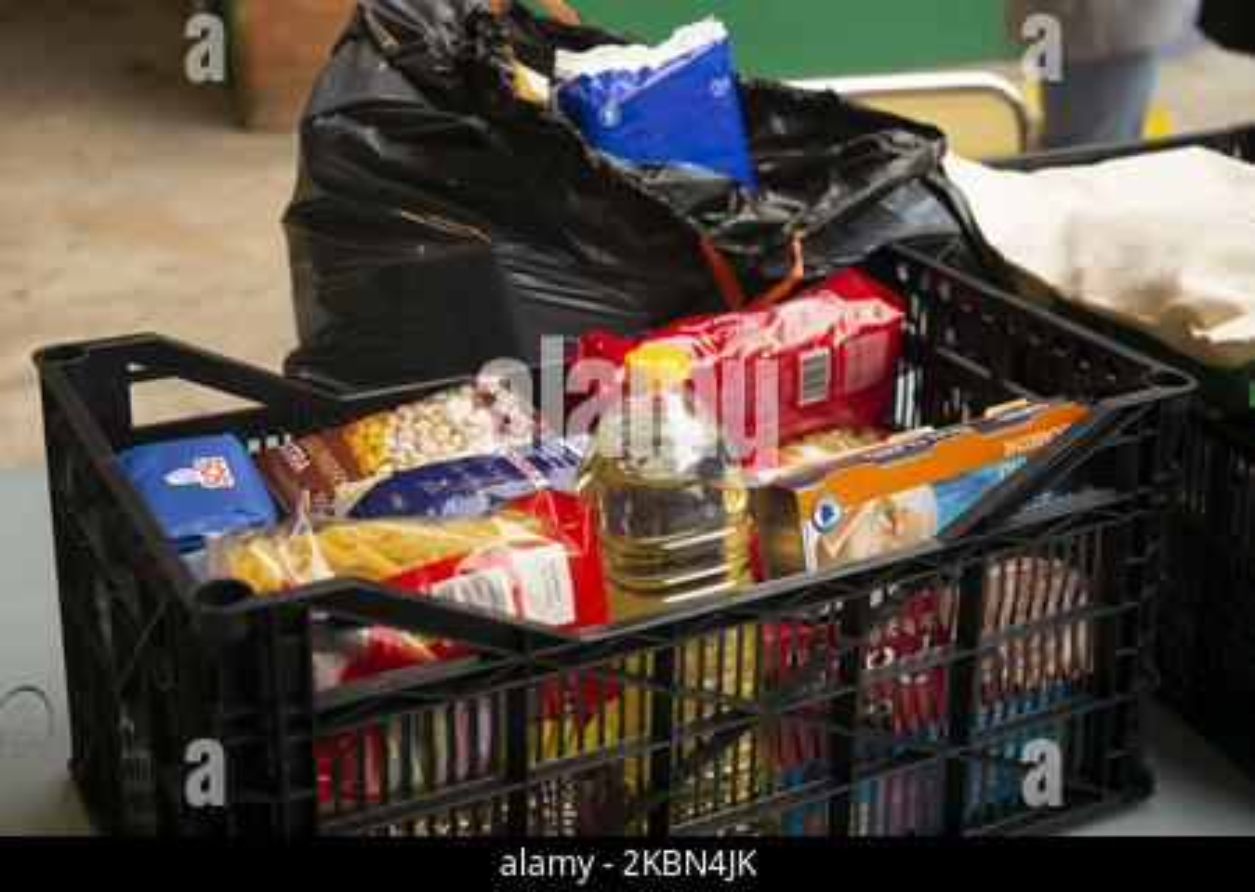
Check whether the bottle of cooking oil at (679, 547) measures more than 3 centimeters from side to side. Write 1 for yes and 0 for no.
1

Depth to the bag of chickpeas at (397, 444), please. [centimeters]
Looks like 155.9 centimeters.

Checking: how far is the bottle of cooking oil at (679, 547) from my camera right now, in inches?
The bottle of cooking oil at (679, 547) sits about 56.6 inches away.

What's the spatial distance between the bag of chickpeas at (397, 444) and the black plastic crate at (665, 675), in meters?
The distance is about 0.271 meters.

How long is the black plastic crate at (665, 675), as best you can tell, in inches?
20.9 inches end to end.

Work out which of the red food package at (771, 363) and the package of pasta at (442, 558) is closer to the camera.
The package of pasta is closer to the camera.

